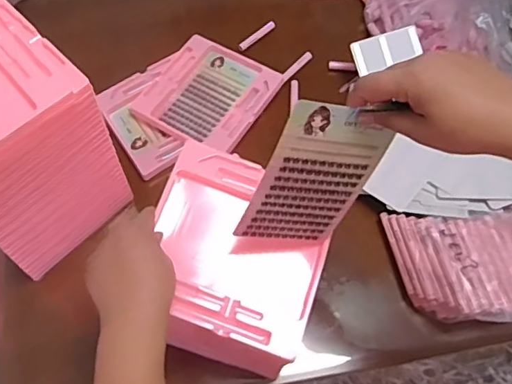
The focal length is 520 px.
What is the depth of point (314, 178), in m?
0.49
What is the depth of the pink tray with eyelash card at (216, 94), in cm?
87.6
